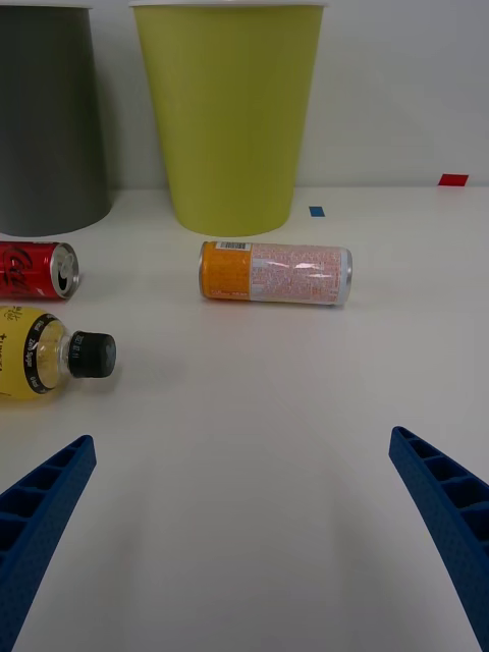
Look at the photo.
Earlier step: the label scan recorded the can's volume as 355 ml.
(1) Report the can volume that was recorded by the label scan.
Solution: 355 ml
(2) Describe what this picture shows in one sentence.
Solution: Between two blue gripper fingers, a white surface holds a red can, an orange and pinkish can, and a yellow-labelled bottle with a black cap, with a dark gray bin and a yellow-green bin behind them.
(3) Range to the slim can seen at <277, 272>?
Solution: 35 cm.
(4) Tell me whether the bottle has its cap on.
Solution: Yes, it does.
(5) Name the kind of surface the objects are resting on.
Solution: They are on a smooth, plain white surface.
